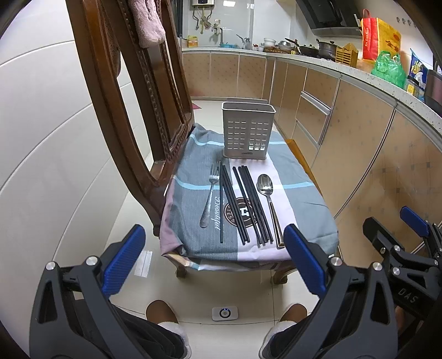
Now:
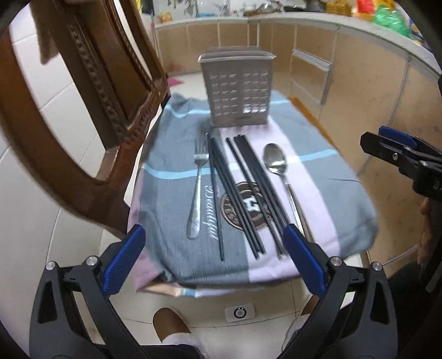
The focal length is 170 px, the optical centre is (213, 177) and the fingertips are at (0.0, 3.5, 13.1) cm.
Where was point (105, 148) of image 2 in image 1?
[154, 160]
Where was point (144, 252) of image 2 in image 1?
[171, 231]
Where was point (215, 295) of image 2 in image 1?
[212, 269]
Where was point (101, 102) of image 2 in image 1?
[158, 129]
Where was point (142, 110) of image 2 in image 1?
[178, 137]
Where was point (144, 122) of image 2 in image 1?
[178, 147]
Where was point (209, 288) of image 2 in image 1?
[209, 264]
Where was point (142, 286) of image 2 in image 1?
[166, 252]
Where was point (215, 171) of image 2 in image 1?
[222, 188]
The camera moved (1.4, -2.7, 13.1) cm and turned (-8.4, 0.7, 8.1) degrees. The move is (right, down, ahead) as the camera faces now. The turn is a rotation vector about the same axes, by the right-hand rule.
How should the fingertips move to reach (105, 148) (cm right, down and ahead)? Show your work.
Match in image 1: (154, 160)
Lens distortion: too large to triangulate
Depth by eye ≈ 20.0 cm
Right of the camera ≈ -15.0 cm
Down from the camera ≈ -4.0 cm
From the fingertips = (right, down, depth) - fingertips = (-15.0, -4.0, 20.0) - (0.0, 3.5, 13.1) = (-15.0, -7.5, 6.9) cm
Between the fingers? no
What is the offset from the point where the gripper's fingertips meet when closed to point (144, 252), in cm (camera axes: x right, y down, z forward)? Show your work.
Match in image 1: (171, 231)
Lens distortion: too large to triangulate
Depth by eye ≈ 18.4 cm
Right of the camera ≈ -8.6 cm
Down from the camera ≈ 9.3 cm
From the fingertips = (right, down, depth) - fingertips = (-8.6, 9.3, 18.4) - (0.0, 3.5, 13.1) = (-8.6, 5.8, 5.3) cm
Between the fingers? no
